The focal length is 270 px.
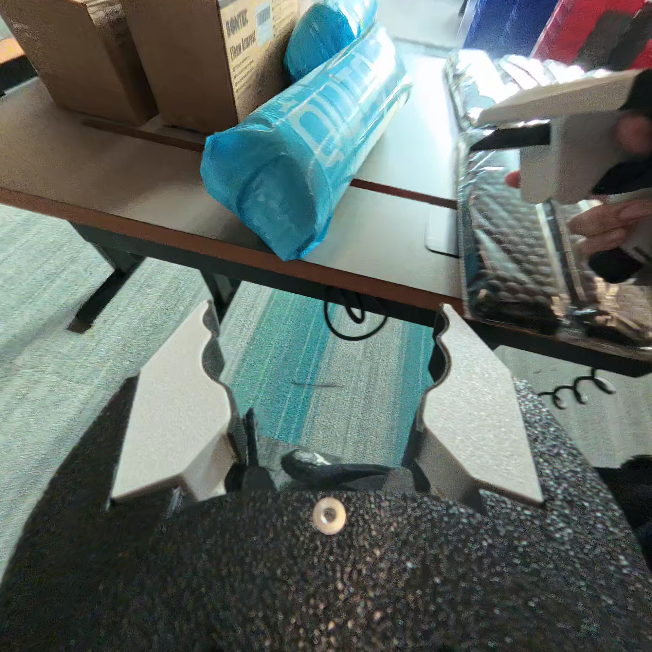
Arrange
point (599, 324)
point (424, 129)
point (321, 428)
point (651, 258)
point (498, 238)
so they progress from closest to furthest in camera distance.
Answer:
point (651, 258)
point (599, 324)
point (498, 238)
point (424, 129)
point (321, 428)

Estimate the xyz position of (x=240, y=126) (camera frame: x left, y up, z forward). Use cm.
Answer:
(7.1, 16.6, 22.7)

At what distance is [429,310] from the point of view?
1.073 feet

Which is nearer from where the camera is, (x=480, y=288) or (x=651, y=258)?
(x=651, y=258)

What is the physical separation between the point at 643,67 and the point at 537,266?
3730 mm

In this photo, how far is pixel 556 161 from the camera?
0.524ft

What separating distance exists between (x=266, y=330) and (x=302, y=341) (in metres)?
0.157

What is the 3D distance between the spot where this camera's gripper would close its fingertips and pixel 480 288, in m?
0.213

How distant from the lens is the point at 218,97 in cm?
38.1

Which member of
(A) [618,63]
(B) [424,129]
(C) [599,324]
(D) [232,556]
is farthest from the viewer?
(A) [618,63]

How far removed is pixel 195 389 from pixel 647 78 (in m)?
0.238

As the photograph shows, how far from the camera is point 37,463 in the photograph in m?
0.859

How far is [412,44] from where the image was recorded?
3.201m

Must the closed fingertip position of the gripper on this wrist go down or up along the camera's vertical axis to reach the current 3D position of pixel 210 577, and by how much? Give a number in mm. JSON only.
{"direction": "down", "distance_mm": 54}

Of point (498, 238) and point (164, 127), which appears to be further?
point (164, 127)

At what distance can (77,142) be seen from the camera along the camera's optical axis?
39.4cm

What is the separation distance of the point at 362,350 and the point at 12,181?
3.300 ft

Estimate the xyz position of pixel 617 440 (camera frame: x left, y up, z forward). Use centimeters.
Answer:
(-109.3, -43.1, 102.6)

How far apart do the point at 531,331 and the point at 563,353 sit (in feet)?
0.233

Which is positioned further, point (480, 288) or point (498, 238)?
point (498, 238)

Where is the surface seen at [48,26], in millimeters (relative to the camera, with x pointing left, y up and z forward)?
(352, 380, 347)

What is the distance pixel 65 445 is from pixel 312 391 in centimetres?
82.2

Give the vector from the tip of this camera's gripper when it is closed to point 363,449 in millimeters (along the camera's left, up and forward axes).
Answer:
(-131, -443, 797)

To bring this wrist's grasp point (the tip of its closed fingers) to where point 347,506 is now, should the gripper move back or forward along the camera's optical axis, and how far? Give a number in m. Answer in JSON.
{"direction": "back", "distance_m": 0.101}

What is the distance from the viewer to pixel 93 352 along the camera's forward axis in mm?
1046

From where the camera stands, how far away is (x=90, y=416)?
3.067 feet

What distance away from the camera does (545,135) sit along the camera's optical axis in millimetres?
216
